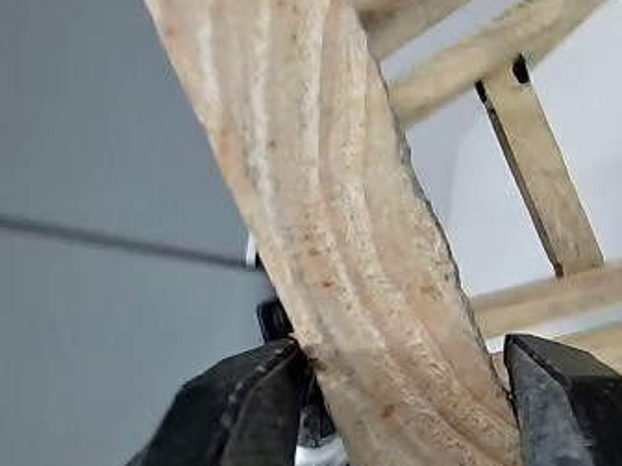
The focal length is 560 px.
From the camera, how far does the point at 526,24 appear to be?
0.230 m

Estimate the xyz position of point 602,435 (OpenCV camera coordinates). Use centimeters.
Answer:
(3.3, 2.3, 5.7)

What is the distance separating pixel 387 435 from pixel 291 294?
30mm

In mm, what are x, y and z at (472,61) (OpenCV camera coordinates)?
(65, -68, 234)

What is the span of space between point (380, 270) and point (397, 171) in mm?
17

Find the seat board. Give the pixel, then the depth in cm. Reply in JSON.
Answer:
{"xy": [330, 187], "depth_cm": 9.8}

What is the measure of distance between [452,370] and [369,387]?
15mm

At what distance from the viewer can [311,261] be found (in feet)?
0.316

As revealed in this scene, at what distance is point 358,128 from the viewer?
0.321ft

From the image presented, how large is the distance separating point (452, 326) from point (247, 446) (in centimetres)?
4.4

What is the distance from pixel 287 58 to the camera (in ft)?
0.327

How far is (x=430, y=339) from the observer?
0.096m

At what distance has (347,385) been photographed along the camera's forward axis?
0.095 metres

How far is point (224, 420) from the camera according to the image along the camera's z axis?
67 mm

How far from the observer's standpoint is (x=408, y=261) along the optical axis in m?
0.096
